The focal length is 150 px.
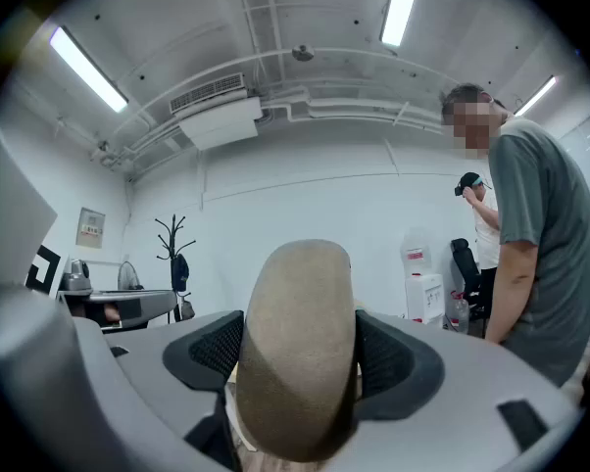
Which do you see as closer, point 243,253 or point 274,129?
point 243,253

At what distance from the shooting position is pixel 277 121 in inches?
89.74

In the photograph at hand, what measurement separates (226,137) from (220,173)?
1.869 ft

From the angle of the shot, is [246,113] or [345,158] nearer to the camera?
[246,113]

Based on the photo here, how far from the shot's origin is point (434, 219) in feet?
5.780

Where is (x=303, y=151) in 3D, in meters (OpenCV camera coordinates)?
(0.126, -1.307, 2.113)

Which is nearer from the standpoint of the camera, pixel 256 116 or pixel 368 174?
pixel 256 116

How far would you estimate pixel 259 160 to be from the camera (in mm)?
2126

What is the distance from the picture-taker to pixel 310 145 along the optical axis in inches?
84.07

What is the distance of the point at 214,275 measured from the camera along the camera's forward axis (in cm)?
178.4

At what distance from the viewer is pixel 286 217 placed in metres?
1.887

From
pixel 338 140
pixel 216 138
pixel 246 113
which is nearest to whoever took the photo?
pixel 246 113

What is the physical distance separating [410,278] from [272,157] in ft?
8.367

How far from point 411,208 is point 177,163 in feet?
13.357

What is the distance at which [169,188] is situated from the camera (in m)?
2.145

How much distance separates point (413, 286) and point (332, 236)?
1.177m

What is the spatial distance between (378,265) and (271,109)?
2.632 meters

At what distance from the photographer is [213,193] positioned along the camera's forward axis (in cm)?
204.7

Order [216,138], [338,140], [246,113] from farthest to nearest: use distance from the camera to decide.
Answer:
[338,140] > [216,138] > [246,113]

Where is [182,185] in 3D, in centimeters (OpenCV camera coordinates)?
(-191.3, -86.6, 212.8)

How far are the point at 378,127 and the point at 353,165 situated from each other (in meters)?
1.174

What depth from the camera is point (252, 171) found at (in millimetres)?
2084

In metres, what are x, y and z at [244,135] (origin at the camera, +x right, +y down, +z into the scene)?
(-0.762, -1.517, 1.943)
